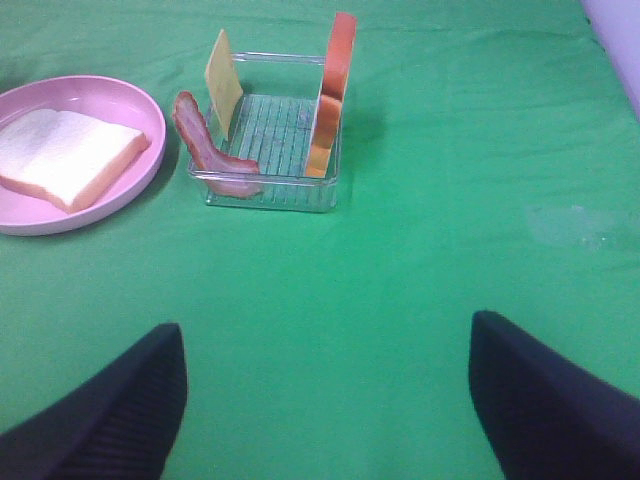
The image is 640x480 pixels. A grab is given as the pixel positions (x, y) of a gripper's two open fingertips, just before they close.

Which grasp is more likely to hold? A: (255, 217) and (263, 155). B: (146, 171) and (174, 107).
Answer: A

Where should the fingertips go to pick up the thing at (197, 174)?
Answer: [[258, 209], [265, 162]]

